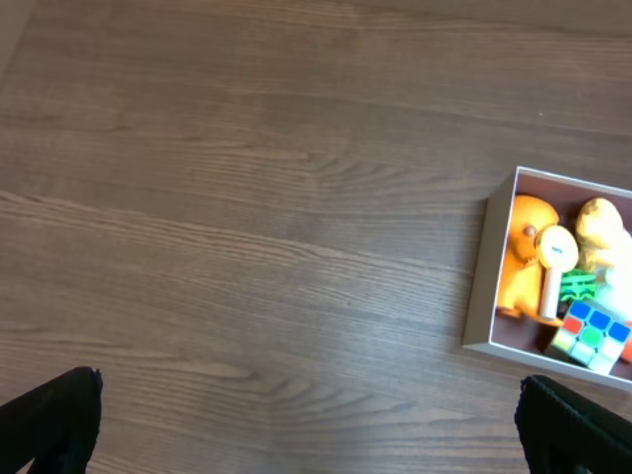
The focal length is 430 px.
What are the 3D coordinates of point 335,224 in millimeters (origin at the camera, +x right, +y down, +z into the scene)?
(24, -16, 539)

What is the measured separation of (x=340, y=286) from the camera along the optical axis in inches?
20.34

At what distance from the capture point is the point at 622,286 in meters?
0.44

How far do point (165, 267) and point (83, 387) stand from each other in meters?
0.46

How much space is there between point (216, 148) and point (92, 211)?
0.18 meters

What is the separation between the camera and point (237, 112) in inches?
23.14

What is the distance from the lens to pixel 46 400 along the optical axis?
0.08 m

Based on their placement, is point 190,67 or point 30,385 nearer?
point 30,385

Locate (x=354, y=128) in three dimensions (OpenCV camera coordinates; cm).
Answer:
(5.2, -14.6, 57.5)

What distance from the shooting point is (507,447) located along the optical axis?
46.3cm

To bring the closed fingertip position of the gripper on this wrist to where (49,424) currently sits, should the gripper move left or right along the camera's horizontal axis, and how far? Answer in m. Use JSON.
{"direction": "left", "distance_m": 0.047}

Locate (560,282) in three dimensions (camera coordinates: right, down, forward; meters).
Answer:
(0.255, 0.047, 0.446)

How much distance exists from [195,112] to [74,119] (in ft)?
0.57

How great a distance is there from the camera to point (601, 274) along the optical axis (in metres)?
0.45

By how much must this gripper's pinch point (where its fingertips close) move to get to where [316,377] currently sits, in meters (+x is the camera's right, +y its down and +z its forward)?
(0.002, 0.126, 0.393)

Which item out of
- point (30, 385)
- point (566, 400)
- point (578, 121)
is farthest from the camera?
point (578, 121)

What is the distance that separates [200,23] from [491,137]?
1.476 feet

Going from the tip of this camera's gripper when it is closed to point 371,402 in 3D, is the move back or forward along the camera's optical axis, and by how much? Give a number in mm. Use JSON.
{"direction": "forward", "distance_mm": 384}

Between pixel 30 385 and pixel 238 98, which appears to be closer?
pixel 30 385

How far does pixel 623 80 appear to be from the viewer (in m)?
0.58

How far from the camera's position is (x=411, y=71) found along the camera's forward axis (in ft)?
1.96

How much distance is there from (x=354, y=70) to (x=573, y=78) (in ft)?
0.98

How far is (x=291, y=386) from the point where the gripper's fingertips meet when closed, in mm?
415

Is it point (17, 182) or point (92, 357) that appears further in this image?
point (17, 182)

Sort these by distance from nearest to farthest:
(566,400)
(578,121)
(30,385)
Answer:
(566,400) → (30,385) → (578,121)

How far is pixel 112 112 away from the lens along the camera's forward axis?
0.59 meters

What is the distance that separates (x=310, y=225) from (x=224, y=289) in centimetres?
13.1
